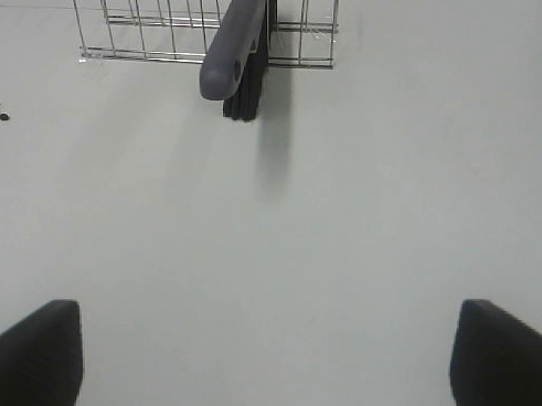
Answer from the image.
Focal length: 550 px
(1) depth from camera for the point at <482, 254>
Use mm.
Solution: 447 millimetres
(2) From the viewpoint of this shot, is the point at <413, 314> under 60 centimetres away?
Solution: Yes
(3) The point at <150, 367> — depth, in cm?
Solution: 38.3 centimetres
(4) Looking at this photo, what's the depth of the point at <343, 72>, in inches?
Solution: 24.8 inches
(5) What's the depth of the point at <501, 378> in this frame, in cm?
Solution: 10.0 centimetres
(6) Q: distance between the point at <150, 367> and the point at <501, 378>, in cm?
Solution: 31.9 centimetres
